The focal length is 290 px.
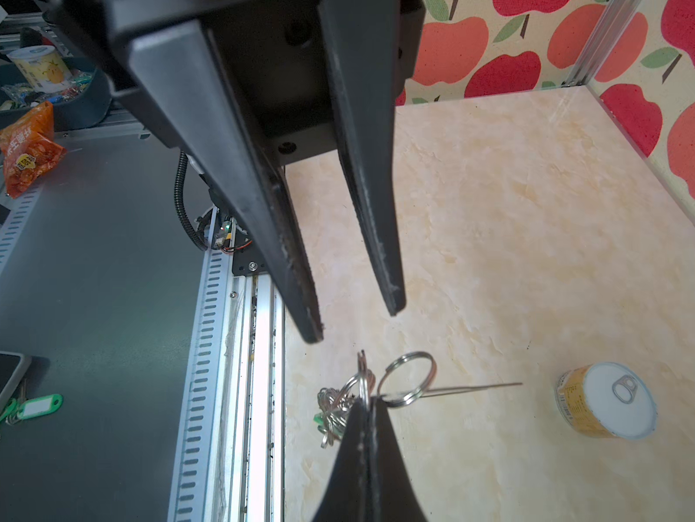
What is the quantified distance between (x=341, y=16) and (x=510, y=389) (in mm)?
438

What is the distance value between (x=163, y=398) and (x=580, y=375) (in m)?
0.53

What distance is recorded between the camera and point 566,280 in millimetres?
438

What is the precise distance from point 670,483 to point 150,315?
70.9 centimetres

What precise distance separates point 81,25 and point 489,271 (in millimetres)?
486

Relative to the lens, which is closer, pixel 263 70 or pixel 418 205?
pixel 263 70

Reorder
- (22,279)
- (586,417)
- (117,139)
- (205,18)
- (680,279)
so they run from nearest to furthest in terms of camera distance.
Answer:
(205,18), (586,417), (680,279), (22,279), (117,139)

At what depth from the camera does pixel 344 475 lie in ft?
0.22

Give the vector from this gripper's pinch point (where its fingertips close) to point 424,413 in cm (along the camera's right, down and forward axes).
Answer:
(9.5, 13.7, 28.3)

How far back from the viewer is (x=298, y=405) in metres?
0.40

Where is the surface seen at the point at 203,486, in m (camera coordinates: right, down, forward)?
(-0.168, 0.248, 0.368)

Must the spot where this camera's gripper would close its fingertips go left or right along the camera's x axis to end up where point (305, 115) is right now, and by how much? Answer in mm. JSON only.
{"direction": "left", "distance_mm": 21}

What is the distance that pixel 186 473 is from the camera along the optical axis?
37.6 centimetres

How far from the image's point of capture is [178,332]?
0.45 meters

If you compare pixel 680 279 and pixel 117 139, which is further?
pixel 117 139

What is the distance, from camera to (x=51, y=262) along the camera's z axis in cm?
52.3

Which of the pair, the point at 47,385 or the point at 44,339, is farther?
the point at 44,339

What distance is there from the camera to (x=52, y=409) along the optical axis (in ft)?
1.37

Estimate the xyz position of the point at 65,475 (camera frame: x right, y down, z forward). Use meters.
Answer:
(-0.338, 0.241, 0.388)

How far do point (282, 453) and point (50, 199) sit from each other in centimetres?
62.0

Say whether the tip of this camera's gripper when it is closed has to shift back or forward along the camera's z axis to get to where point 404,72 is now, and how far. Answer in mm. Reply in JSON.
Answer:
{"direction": "forward", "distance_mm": 20}

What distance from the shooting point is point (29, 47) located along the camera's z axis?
63.2 cm

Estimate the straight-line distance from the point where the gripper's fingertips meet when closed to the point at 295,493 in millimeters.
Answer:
339

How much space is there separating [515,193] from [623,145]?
0.27 meters

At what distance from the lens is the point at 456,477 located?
13.69 inches

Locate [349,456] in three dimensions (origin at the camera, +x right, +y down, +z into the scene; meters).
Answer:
(0.001, 0.043, 0.071)

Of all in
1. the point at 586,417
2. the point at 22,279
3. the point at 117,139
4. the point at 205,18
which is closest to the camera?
the point at 205,18
